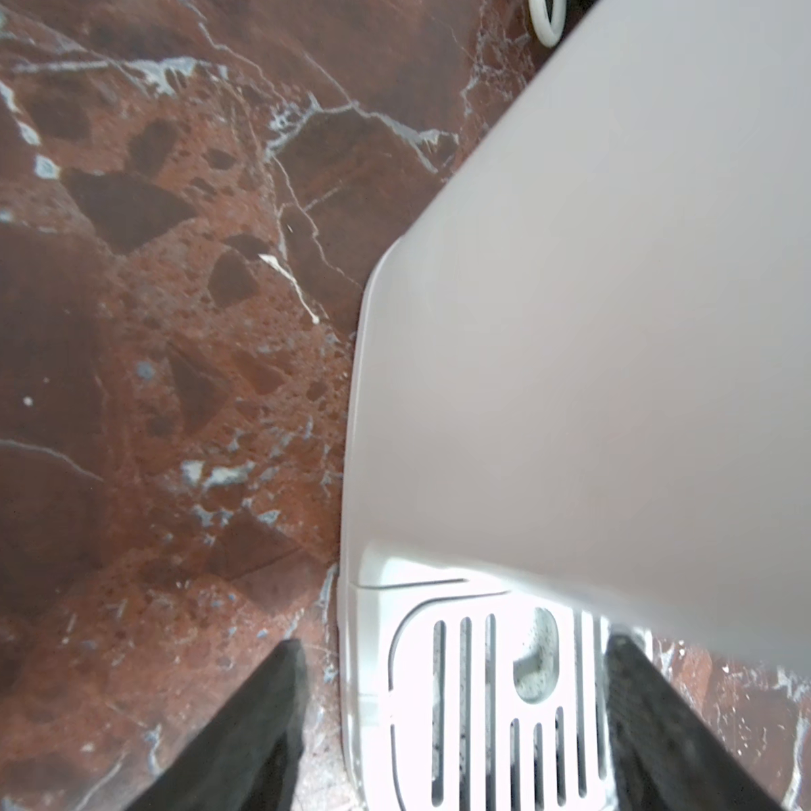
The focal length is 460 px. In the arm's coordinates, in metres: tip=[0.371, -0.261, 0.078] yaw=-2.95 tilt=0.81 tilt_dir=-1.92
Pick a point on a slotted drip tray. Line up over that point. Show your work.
Slotted drip tray: pixel (483, 709)
Spot straight below the gripper: (373, 609)
Gap right in the image: about 0.039 m
Gap up in the image: about -0.033 m
Image right, in the arm's axes = (cos(yaw), sin(yaw)) = (cos(-2.95), sin(-2.95)) = (-0.982, -0.190)
Image up, in the arm's axes = (-sin(yaw), cos(yaw)) = (0.190, -0.982)
Move = gap right * image right + gap up * image up = 0.039 * (-0.982, -0.190) + (-0.033) * (0.190, -0.982) = (-0.045, 0.025) m
Goal = tip + move = (0.371, -0.261) + (-0.045, 0.025) = (0.326, -0.236) m
Distance to move = sqrt((-0.045)^2 + 0.025^2) = 0.051 m
Lined up before moving (within 0.02 m)? 0.051 >= 0.02, so no
